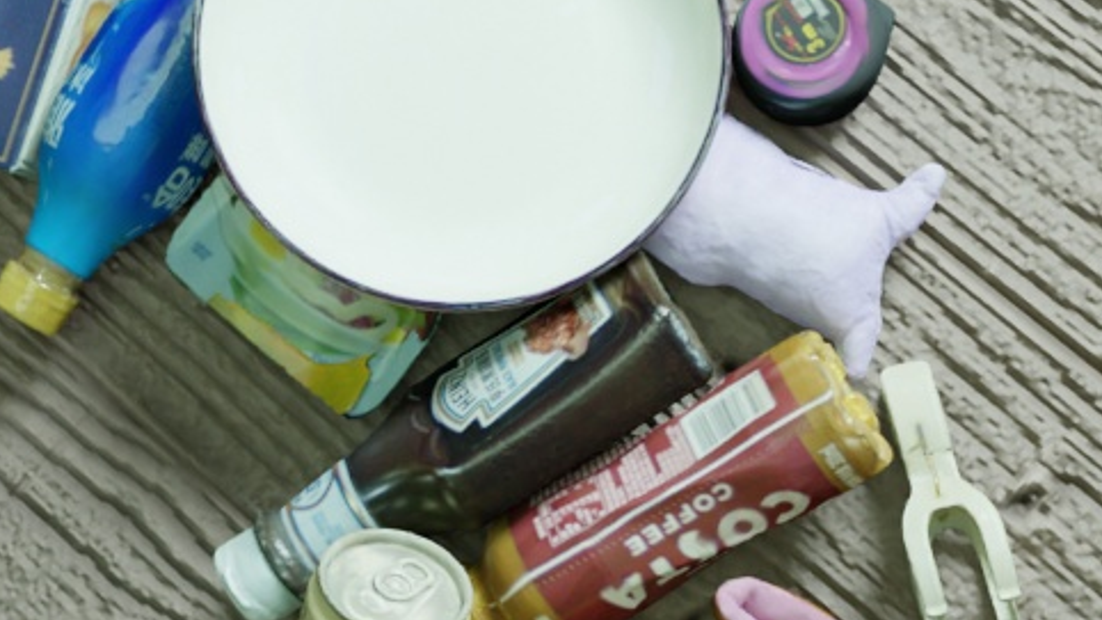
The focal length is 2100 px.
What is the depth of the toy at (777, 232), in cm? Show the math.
Edges: (647, 239), (879, 335)
Actual size ≈ 9.2 cm
Size in pixels = sqrt((879 - 647)^2 + (335 - 239)^2) = 251 px
Depth = focal length * actual size / size in pixels = 2100 * 9.2 / 251 = 77.0 cm
